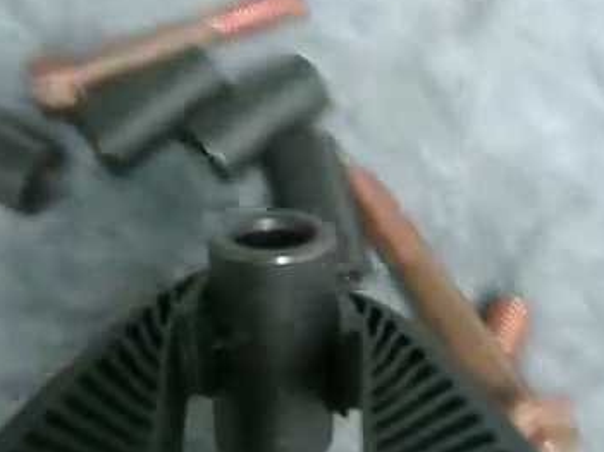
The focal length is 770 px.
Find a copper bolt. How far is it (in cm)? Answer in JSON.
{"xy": [59, 79], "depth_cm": 18.2}
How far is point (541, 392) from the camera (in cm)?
16.6
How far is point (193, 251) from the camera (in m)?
0.18
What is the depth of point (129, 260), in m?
0.17
